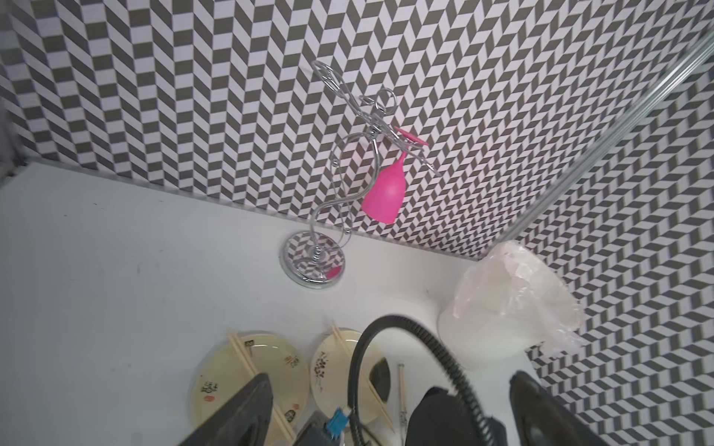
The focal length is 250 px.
Does a forward translation of 9.5 cm carry the gripper's fingertips past the point level with the plate at (221, 378)? Answer in JSON.
Answer:
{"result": false}
Looking at this image, is the stick at (335, 330) placed to the right or the left of the plate at (221, 378)? Answer in JSON.
Answer:
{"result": "right"}
Does moving the gripper forward 20 cm result in the fingertips passing the stick at (335, 330)? Answer in JSON.
Answer:
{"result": false}
